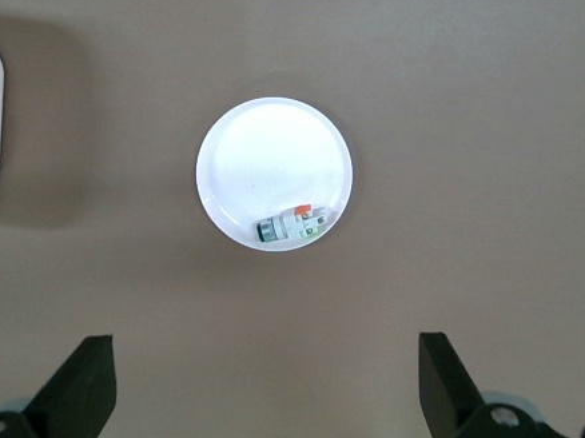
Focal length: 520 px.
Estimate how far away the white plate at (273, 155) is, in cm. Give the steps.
True span ≈ 18.4 cm
Edge pixels: (197, 174), (351, 174)
Apparent span = 351 - 197 = 154 px
Distance from the camera = focal length * true span / apparent span = 520 * 18.4 / 154 = 62.1 cm
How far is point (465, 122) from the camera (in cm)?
61.6
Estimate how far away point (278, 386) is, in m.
0.67
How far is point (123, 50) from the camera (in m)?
0.62
